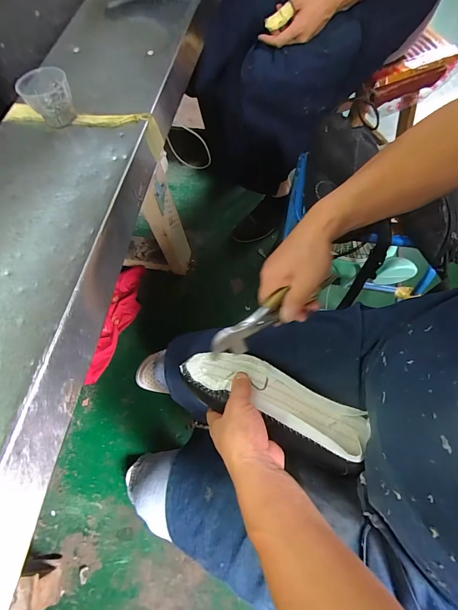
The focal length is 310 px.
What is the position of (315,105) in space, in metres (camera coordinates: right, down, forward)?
(0.223, -0.517, 0.803)

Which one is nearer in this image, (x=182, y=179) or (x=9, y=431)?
(x=9, y=431)

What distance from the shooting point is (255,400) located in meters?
0.373

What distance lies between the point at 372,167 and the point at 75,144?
388 mm

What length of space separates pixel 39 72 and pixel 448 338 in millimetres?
584

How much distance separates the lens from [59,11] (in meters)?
0.648

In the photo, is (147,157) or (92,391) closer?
(147,157)

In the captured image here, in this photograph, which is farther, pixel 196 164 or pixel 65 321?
pixel 196 164

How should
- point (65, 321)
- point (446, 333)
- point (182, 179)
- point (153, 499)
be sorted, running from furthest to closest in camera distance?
point (182, 179)
point (153, 499)
point (65, 321)
point (446, 333)

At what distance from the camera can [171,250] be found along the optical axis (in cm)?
97.3

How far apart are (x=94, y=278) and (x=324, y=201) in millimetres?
283

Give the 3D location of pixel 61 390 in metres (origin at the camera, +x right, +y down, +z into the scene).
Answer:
(-0.170, 0.087, 0.315)

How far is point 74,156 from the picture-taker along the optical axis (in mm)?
412

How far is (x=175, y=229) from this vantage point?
934mm

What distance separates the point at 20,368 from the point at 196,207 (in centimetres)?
104.9

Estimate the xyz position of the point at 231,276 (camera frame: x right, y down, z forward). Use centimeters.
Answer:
(1.0, -10.3, 111.8)

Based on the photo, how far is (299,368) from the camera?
410 millimetres

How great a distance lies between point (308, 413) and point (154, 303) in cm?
81.7

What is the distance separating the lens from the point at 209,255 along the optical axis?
3.672 feet

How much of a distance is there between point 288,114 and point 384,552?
35.35 inches

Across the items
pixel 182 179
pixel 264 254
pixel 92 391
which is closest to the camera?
pixel 92 391

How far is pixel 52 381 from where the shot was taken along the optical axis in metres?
0.308

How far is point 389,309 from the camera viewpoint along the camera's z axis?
1.426 ft
